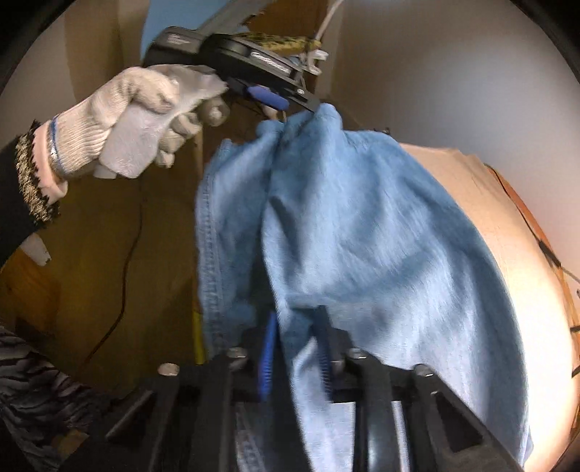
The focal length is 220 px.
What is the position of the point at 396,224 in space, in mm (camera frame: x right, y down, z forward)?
(93, -21, 181)

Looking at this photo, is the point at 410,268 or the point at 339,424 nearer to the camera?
the point at 339,424

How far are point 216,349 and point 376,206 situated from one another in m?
0.17

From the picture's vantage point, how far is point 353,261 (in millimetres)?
158

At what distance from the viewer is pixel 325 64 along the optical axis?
0.95 meters

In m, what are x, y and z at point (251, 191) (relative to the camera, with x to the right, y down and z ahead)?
(-0.035, -0.050, 0.189)

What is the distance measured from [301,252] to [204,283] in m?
0.07

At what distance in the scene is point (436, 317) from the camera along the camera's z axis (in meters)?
0.13

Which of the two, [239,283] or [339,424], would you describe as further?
[239,283]

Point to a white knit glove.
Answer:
(90,131)

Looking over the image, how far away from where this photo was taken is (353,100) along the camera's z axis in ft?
3.03

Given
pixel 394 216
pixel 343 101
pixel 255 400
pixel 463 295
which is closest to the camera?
pixel 255 400

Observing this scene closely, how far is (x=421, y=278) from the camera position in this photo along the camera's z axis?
14.5 centimetres

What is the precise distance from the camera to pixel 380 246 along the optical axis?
6.57 inches

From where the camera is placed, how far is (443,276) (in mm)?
151

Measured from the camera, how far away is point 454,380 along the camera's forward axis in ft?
0.35

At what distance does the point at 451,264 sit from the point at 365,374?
153 millimetres

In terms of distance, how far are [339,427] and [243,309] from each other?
0.10m
